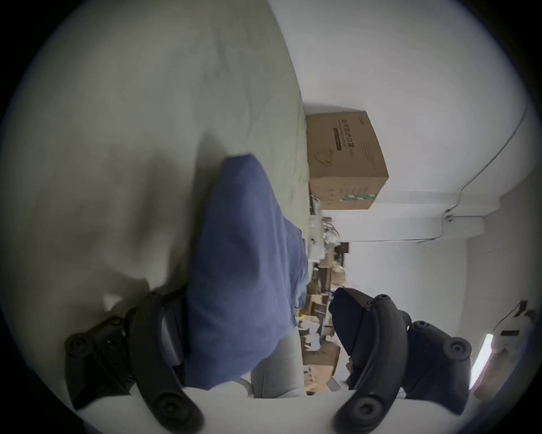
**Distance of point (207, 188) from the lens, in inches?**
Roughly 4.1 inches from the viewpoint.

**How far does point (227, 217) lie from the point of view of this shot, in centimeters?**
9.1 centimeters, roughly.

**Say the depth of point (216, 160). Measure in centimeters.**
Close to 11.2 centimeters.

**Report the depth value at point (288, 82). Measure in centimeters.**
It's about 42.9 centimeters away.

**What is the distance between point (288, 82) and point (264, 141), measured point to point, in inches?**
About 17.2 inches, straight-line.

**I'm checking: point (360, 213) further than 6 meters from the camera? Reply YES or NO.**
NO

